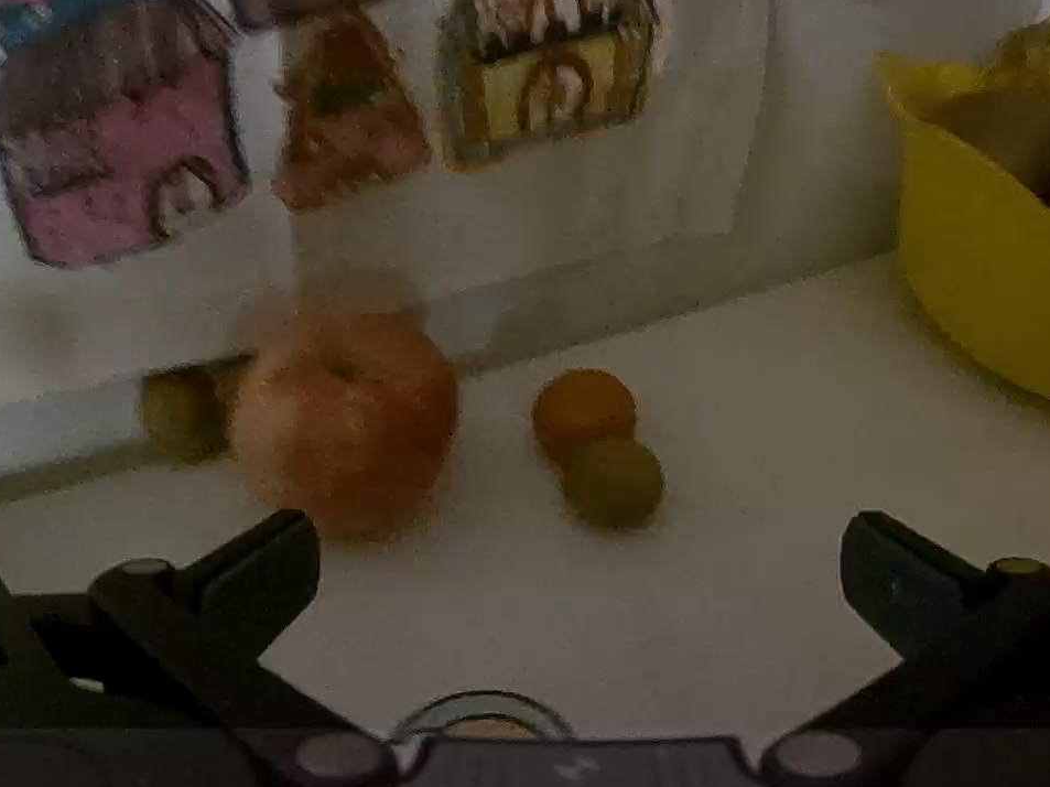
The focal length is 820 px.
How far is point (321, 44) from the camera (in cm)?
21.9
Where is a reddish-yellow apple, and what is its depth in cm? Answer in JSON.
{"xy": [347, 422], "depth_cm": 20.9}
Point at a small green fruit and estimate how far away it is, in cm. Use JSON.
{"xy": [614, 483], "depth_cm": 24.1}
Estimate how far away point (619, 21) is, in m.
0.269
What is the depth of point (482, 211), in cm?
27.7
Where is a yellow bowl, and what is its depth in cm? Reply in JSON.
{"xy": [1036, 317], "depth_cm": 26.9}
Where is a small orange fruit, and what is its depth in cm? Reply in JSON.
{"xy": [586, 413], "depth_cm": 26.0}
